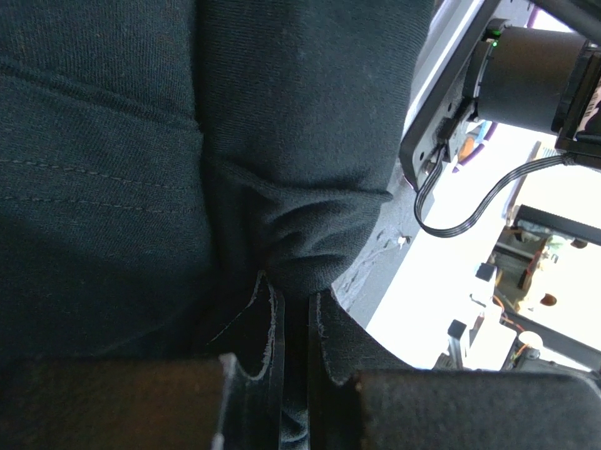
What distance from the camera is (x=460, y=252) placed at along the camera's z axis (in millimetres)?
499

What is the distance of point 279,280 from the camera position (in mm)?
123

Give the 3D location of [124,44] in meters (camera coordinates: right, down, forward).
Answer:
(-0.040, -0.041, 0.092)

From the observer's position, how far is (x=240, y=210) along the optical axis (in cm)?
12.3

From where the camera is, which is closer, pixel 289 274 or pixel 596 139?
pixel 289 274

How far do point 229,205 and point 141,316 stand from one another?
0.04 metres

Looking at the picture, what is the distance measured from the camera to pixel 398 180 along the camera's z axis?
0.26 meters

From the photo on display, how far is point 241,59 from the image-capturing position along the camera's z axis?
10.5cm

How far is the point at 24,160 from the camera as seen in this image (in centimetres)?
8.5

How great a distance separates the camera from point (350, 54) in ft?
0.36

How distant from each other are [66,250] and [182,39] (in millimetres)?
60

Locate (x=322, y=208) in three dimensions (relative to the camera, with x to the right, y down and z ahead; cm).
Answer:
(0.6, -0.5, 11.9)

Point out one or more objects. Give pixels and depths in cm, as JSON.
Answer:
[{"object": "t-shirt", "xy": [83, 169], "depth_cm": 9.5}]

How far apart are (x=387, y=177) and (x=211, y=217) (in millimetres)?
59

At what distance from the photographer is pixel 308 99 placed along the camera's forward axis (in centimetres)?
10.9

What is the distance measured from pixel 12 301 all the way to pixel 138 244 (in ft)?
0.10

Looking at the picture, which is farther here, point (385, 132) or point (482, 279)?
point (482, 279)
